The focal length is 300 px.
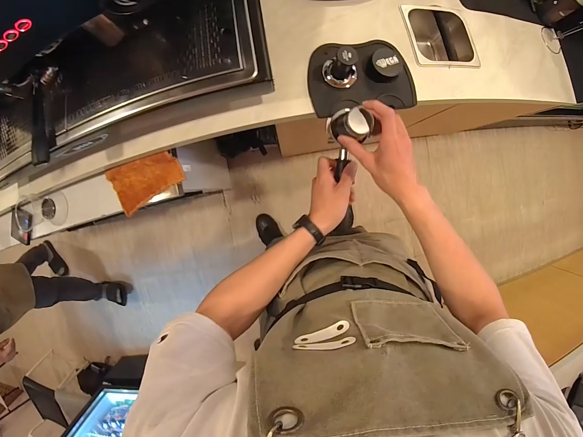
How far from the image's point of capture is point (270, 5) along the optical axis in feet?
1.60

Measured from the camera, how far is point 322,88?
0.52 m

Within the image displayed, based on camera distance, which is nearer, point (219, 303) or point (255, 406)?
point (255, 406)

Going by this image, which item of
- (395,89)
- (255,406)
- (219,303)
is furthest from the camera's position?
(395,89)

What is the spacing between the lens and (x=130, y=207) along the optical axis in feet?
2.01

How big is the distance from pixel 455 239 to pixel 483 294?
9.5 cm

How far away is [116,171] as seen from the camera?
1.918 feet

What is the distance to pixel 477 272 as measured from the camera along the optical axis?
1.218 ft

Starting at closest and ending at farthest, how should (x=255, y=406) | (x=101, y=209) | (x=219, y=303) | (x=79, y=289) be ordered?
(x=255, y=406) < (x=219, y=303) < (x=101, y=209) < (x=79, y=289)

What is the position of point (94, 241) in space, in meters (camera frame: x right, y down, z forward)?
(-1.172, 0.133, 1.473)

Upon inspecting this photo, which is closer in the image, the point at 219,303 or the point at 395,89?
the point at 219,303

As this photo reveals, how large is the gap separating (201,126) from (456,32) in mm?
603

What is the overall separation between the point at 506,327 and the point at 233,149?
1163 mm

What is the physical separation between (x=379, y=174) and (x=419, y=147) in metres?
1.16

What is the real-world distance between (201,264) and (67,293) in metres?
0.79

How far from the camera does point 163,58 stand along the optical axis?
0.38m

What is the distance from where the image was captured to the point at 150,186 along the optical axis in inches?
24.54

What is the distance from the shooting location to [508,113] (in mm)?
1305

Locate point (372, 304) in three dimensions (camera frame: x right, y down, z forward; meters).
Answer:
(0.103, 0.111, 0.359)

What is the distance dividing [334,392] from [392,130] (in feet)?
1.10

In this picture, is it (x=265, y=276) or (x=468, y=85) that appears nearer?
(x=265, y=276)

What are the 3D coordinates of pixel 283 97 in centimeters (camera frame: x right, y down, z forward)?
(-1.8, -22.3, 51.5)

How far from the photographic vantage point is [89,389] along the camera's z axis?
1369 mm
